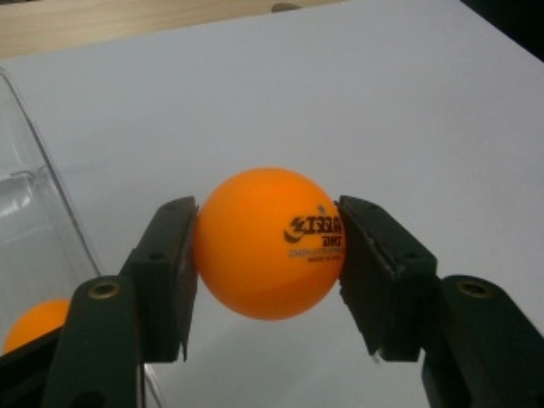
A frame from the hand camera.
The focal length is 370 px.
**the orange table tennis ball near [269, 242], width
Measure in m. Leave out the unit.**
0.032

